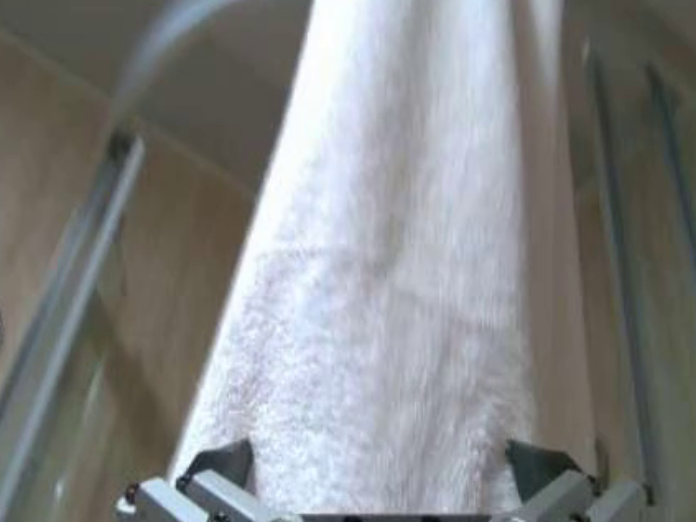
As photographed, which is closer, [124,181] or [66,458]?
[124,181]

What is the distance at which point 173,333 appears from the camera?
1.07m

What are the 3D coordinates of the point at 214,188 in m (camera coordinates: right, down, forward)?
(-0.302, -0.124, 1.221)

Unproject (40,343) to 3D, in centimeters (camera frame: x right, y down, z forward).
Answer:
(-31.3, 6.3, 54.2)

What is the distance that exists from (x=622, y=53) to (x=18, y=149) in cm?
104.6

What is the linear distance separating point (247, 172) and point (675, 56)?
0.88 meters

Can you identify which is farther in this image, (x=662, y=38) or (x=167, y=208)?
(x=167, y=208)

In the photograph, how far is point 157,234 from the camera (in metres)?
1.10

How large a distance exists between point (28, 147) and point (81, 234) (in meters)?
0.58

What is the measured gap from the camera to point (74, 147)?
1100mm

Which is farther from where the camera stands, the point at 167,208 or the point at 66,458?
the point at 167,208

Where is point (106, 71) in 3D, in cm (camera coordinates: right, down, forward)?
(-50.7, -29.8, 112.8)

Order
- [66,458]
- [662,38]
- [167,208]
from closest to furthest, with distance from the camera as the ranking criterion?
1. [662,38]
2. [66,458]
3. [167,208]

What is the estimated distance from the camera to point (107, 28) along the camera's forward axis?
106.6 cm

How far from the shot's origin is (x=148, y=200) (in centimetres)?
112.5

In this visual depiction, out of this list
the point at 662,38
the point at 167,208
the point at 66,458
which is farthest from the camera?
the point at 167,208

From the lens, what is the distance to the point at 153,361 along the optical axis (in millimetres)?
1026

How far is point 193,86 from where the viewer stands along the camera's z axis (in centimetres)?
121.3

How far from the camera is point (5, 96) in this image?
1063mm

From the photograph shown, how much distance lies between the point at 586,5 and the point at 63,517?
3.055 feet

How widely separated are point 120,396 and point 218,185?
426mm

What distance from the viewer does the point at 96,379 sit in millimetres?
944

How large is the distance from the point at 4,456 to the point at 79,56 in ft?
2.66
